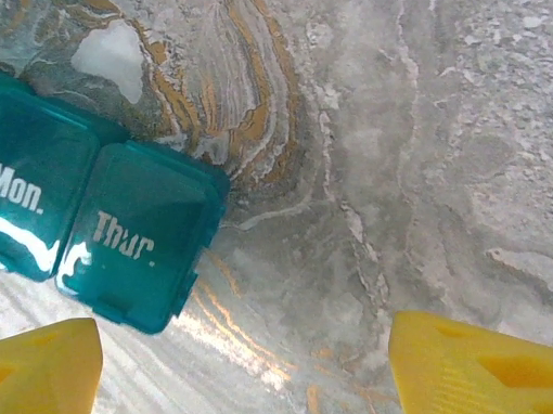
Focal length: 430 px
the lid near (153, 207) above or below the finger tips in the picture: above
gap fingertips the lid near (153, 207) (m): 0.03
